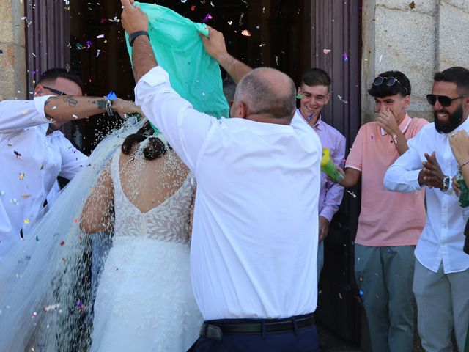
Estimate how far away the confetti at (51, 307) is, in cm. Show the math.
Opposite edges: (44, 310), (60, 304)
True span ~ 9.1 cm
Span in the image = sqrt((60 - 44)**2 + (310 - 304)**2) = 17 px
Focal length ~ 640 px
Distance from the camera = focal length * true span / span in the image = 640 * 9.1 / 17 = 342.6 cm
